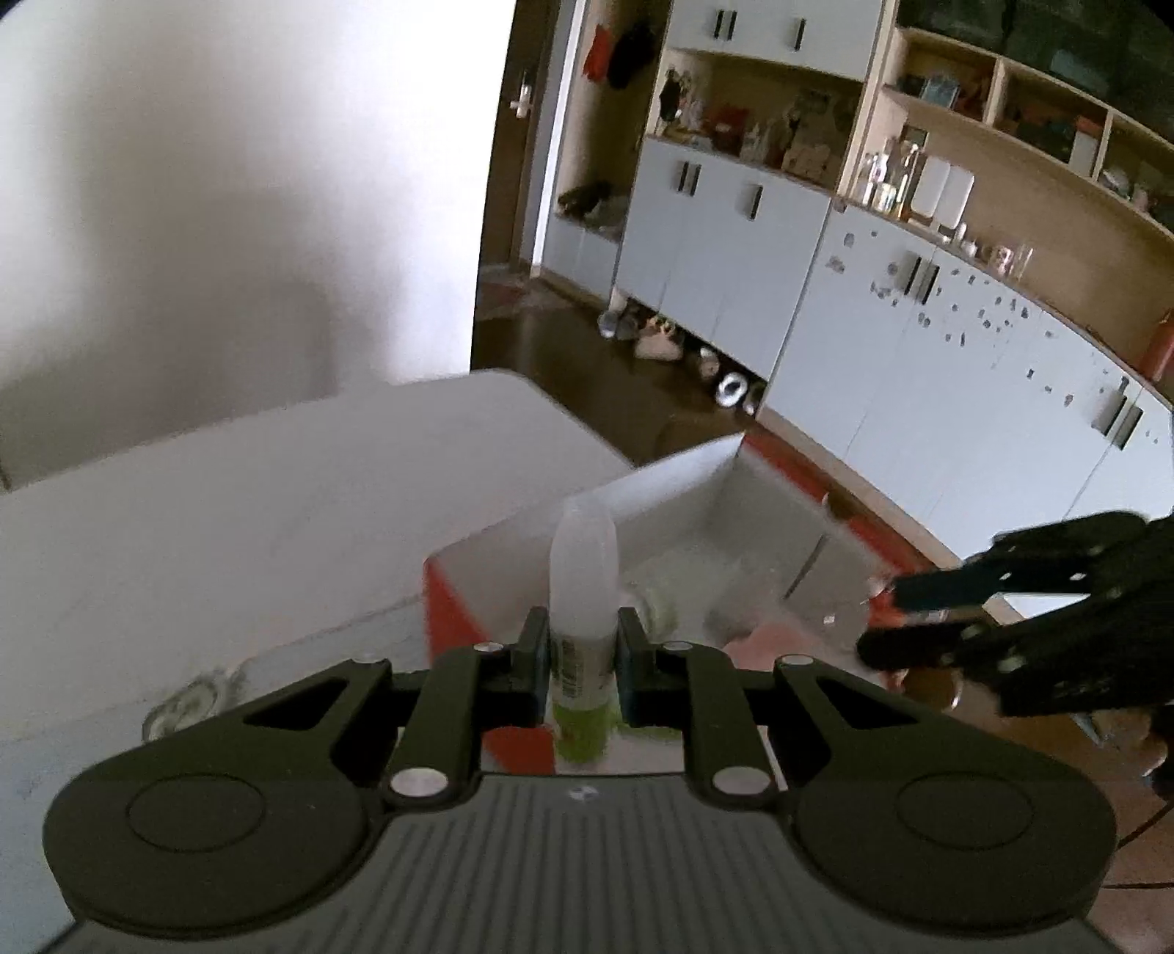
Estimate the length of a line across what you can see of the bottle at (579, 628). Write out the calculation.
Physical span ≈ 1.4 cm
Opposite edges: (550, 628), (615, 628)
Span in the image = 615 - 550 = 65 px
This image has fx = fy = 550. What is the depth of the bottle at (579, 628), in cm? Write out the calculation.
Distance from the camera = focal length * physical span / span in the image = 550 * 1.4 / 65 = 11.8 cm
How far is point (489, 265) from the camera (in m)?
3.001
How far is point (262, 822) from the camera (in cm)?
4.5
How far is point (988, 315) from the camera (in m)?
1.303
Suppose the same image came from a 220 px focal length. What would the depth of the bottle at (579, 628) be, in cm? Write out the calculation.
Distance from the camera = focal length * physical span / span in the image = 220 * 1.4 / 65 = 4.7 cm
